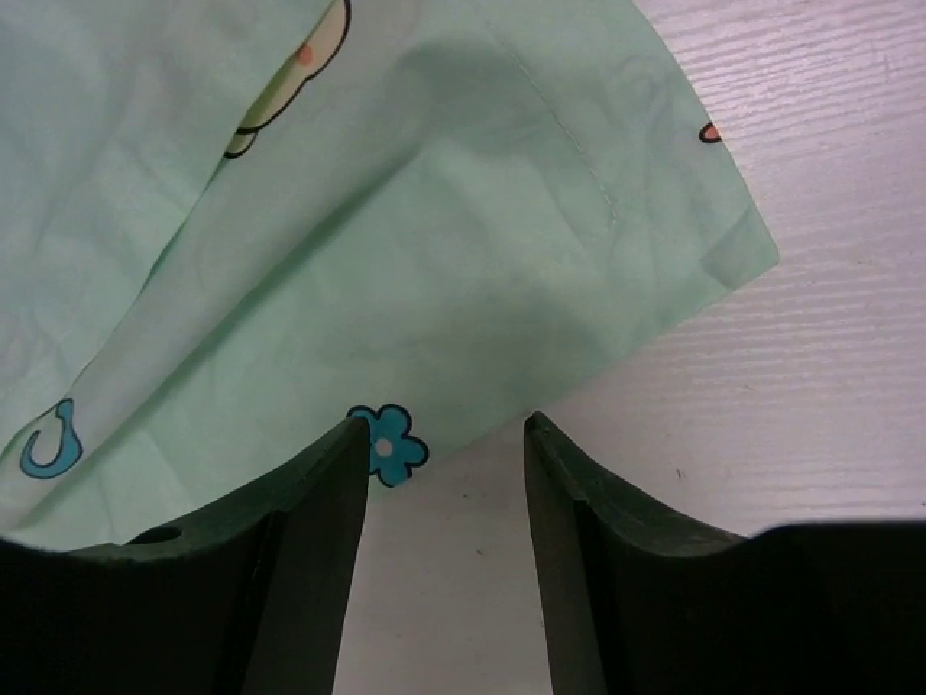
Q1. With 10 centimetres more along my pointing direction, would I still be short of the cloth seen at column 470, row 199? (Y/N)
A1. N

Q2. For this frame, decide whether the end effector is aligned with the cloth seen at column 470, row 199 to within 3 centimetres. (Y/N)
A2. N

